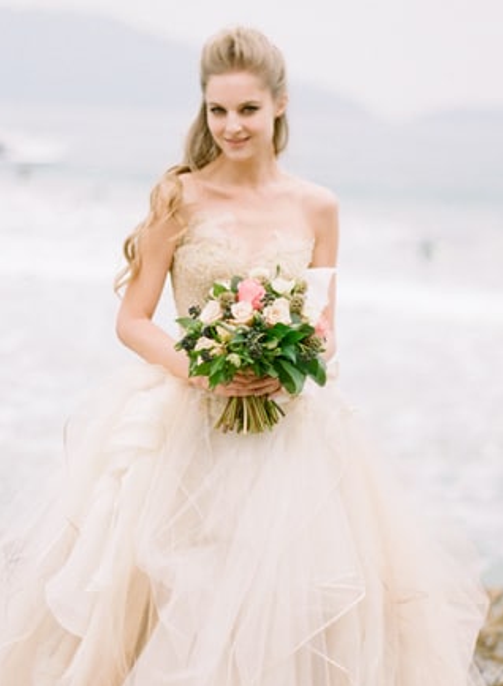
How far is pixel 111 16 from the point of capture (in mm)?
29862

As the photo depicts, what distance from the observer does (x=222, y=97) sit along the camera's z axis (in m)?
2.70

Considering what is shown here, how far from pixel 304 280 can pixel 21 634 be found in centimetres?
92

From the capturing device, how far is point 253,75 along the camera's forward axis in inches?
106

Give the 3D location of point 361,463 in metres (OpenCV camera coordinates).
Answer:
(0.23, 0.26, 2.69)

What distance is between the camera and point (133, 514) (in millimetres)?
2544

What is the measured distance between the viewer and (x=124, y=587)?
97.4 inches

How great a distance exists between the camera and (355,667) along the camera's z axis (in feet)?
8.05

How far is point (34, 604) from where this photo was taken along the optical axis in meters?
2.57

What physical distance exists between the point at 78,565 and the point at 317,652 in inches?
19.7

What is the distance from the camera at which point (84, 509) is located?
104 inches

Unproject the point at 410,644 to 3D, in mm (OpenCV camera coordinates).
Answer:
(327, 620, 2607)

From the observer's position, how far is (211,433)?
2.63 metres

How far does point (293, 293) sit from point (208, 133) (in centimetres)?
52

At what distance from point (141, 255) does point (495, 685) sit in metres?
1.95

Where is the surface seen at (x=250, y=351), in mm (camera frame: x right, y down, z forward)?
(-2, 17, 2442)

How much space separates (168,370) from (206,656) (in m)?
0.64

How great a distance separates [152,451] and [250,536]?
0.28 meters
